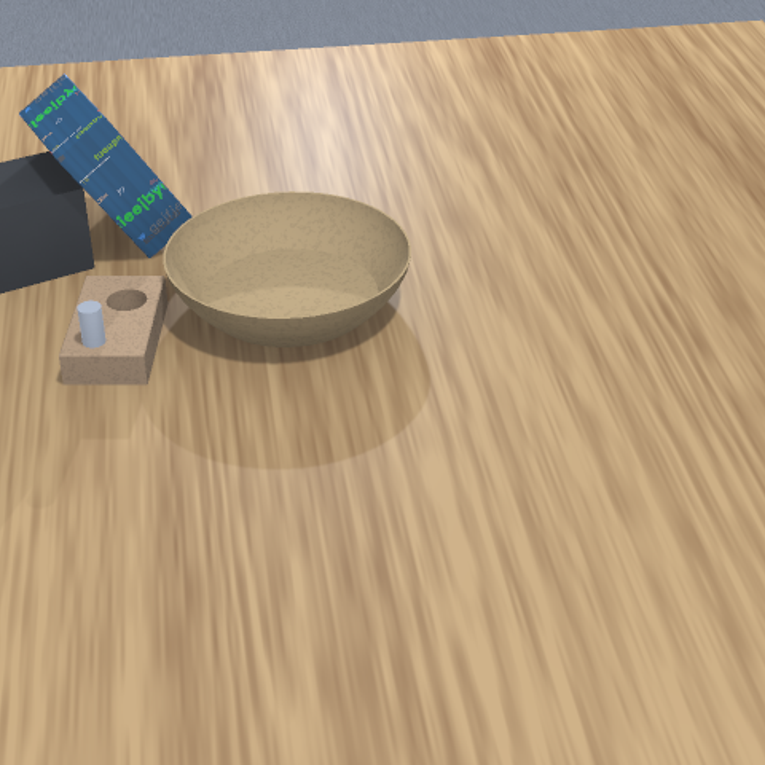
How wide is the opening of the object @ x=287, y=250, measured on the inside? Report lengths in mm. 110 millimetres
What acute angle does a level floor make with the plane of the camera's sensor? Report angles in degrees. 54°
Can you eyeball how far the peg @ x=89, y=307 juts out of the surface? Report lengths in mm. 18 millimetres
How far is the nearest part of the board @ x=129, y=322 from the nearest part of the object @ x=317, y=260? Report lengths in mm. 4 millimetres
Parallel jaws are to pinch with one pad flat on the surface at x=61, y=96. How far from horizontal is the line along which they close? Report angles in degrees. 59°
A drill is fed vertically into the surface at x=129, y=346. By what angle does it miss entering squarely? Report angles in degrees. 1°
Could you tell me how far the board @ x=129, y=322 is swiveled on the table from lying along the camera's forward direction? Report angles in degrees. 1°
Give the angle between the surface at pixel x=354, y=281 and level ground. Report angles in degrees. 0°
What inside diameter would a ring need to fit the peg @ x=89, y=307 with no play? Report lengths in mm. 10 millimetres
